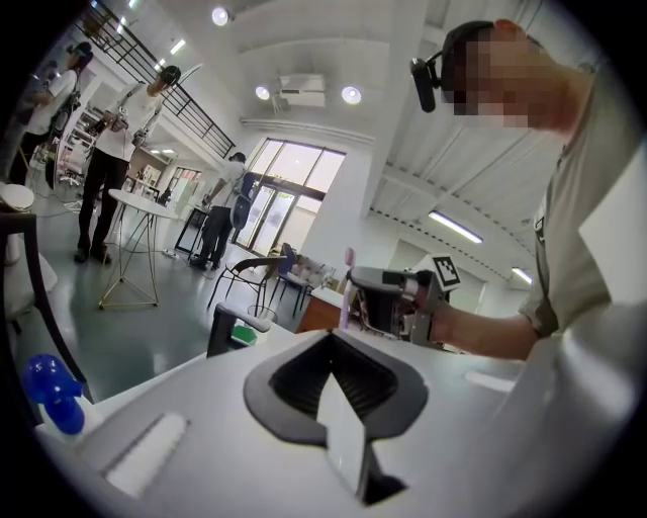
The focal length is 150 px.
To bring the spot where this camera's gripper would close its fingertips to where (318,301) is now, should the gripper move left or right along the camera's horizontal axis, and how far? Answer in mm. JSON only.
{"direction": "left", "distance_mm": 82}

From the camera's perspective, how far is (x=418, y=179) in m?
2.086

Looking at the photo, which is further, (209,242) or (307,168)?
(307,168)

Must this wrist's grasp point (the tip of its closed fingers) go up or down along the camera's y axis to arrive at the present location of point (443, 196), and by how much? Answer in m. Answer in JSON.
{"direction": "up", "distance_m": 0.993}

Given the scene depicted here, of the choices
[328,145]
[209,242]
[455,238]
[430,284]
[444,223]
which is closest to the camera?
[430,284]

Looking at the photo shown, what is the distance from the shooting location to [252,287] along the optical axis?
2043 millimetres

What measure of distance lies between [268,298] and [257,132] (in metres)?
6.527

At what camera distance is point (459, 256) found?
12.390ft

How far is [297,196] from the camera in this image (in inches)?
182.23

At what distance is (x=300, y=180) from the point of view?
15.368 feet

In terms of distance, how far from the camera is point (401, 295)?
217 millimetres

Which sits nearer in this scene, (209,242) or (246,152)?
(209,242)

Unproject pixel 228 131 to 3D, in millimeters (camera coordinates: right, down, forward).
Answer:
(-3707, -4841, 4229)

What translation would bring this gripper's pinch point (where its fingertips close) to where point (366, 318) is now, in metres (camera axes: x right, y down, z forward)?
(0.060, 0.050, 0.138)

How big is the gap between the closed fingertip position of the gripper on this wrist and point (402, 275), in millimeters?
154

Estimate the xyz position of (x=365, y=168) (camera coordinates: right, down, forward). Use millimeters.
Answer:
(1188, -2748, 4224)

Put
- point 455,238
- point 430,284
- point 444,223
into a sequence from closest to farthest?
point 430,284, point 444,223, point 455,238

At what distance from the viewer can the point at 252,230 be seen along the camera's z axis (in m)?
4.707

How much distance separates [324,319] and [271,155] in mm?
6074

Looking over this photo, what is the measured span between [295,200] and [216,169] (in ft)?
11.244

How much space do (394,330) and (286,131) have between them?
6.732 metres

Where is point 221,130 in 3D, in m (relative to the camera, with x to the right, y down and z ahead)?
(-3.811, -4.676, 3.944)

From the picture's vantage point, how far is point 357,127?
3.820 meters

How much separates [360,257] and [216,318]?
13.264ft

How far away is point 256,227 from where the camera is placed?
15.366 feet

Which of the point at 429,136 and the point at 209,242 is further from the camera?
the point at 209,242

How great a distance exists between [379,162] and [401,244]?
108.72 inches
